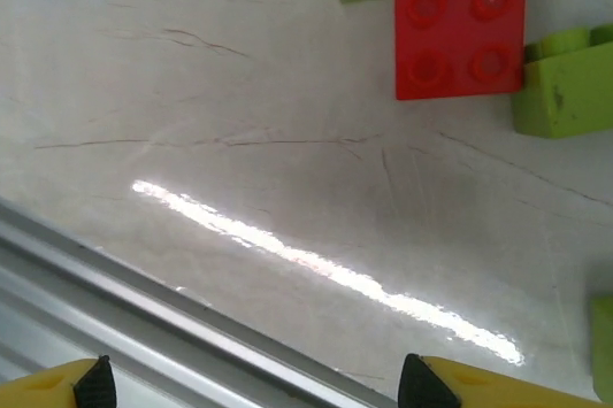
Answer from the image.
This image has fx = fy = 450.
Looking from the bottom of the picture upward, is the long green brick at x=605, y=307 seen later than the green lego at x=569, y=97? no
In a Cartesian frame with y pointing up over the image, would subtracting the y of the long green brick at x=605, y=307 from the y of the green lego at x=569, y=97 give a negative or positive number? positive
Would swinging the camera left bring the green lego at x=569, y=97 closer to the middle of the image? no
